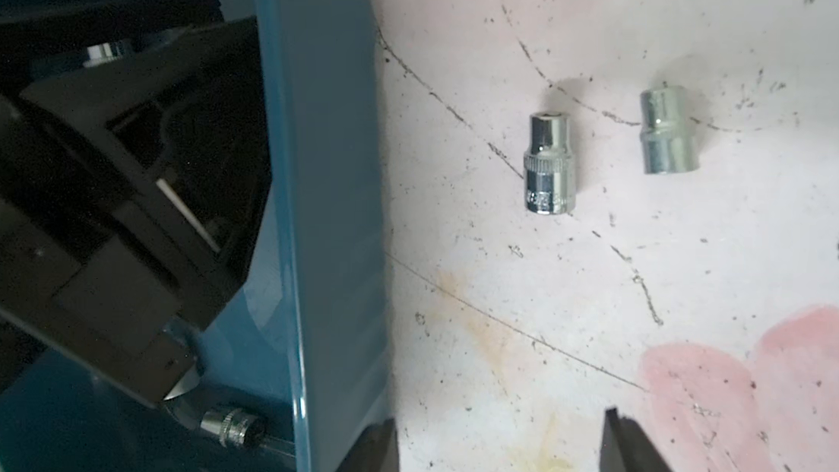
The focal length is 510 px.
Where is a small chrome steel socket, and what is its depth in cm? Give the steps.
Pixel: (549, 161)
Opposite edges: (549, 112), (549, 213)
Span in pixels = 213 − 112 = 101 px
Real span ≈ 2.9 cm
Depth = focal length × real span / span in pixels = 510 × 2.9 / 101 = 14.6 cm
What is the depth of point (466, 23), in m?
0.17
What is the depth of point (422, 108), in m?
0.19
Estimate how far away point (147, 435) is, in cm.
24.9
